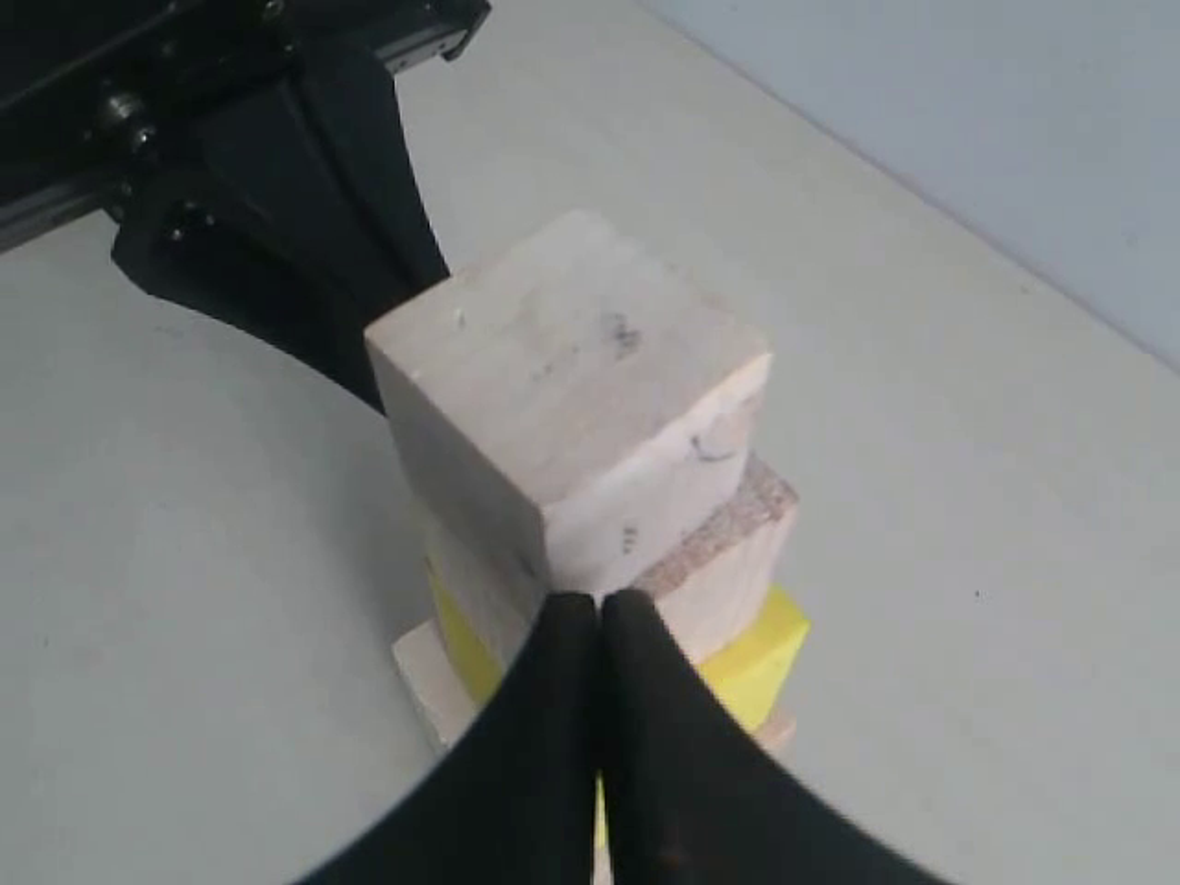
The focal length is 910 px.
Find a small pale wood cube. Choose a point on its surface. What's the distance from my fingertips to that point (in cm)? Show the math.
Where the fingertips would meet: at (598, 661), depth ≈ 12.0 cm
Small pale wood cube: at (572, 391), depth ≈ 11.5 cm
Forward = object depth - fingertip depth = 11.5 - 12.0 = -0.5 cm
Right of the fingertips ≈ -0.3 cm
Down from the fingertips ≈ -3.6 cm
Distance = √(forward² + right² + down²) = √((-0.5)² + (-0.3)² + (-3.6)²) = 3.6 cm
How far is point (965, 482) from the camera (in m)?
0.39
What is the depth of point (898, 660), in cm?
33.7
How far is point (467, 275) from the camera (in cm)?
12.8
